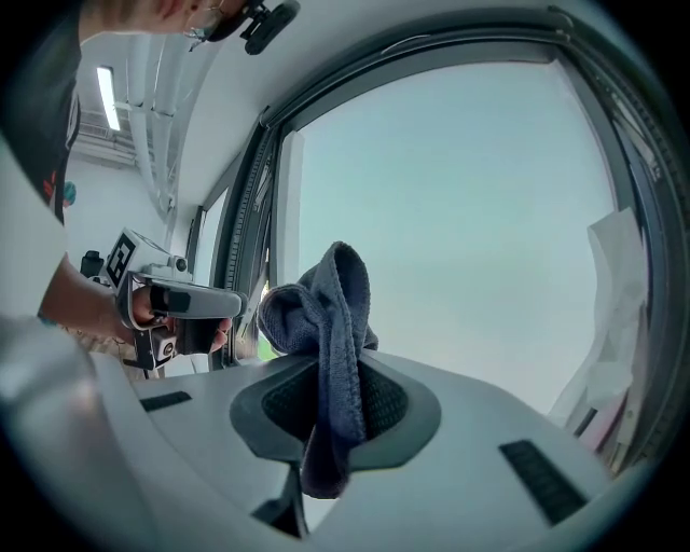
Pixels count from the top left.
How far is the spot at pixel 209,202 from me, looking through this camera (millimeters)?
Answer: 1248 mm
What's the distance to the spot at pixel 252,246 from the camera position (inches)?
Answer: 17.5 in
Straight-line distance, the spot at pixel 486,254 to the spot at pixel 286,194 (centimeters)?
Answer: 51.5 cm
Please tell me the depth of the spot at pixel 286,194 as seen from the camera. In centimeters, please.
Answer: 45.7 cm
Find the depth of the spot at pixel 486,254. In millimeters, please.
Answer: 203 mm
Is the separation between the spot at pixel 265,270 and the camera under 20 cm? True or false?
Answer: False
